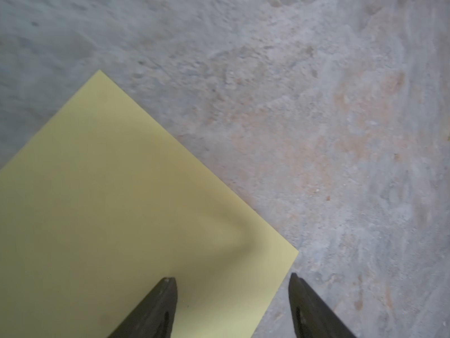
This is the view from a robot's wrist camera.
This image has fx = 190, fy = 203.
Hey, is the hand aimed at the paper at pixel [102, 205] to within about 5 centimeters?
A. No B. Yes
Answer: A. No
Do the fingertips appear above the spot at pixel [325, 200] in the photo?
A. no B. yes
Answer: A. no
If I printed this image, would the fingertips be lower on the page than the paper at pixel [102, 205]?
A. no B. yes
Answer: B. yes
